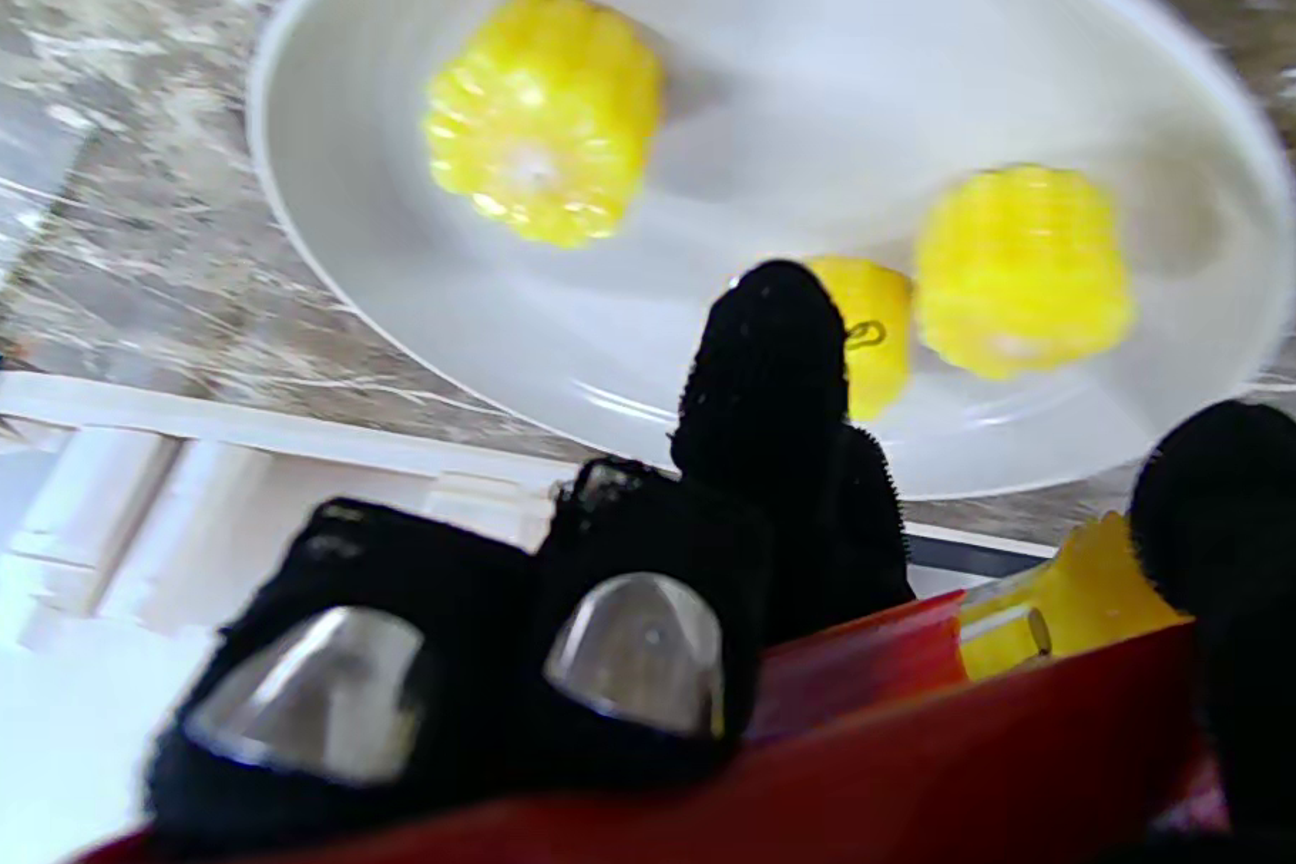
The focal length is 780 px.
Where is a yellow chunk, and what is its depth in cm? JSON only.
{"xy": [540, 121], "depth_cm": 15.2}
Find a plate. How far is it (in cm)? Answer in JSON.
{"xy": [895, 61], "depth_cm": 15.9}
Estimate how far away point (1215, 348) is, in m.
0.18
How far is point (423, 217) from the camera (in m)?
0.23
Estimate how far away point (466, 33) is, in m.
0.17
